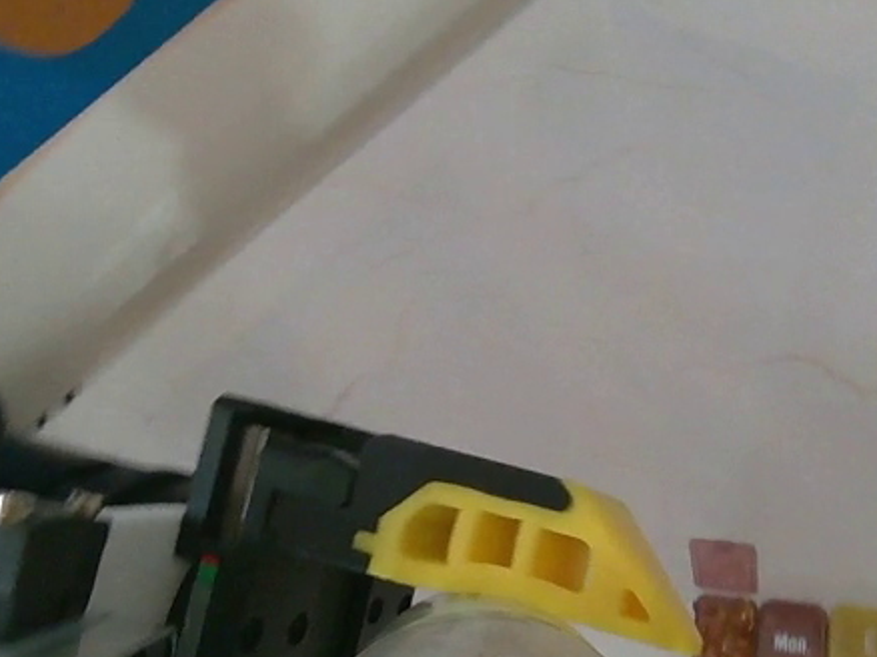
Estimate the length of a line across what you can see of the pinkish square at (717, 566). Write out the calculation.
Actual span ≈ 2.7 cm
Edges: (691, 566), (755, 566)
Apparent span = 755 - 691 = 64 px
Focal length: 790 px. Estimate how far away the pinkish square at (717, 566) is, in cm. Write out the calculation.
Depth = focal length · actual span / apparent span = 790 · 2.7 / 64 = 33.3 cm
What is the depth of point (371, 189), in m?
0.62
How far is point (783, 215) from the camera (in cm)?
48.0
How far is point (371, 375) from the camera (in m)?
0.53
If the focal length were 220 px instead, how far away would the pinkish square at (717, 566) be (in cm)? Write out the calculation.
Depth = focal length · actual span / apparent span = 220 · 2.7 / 64 = 9.3 cm
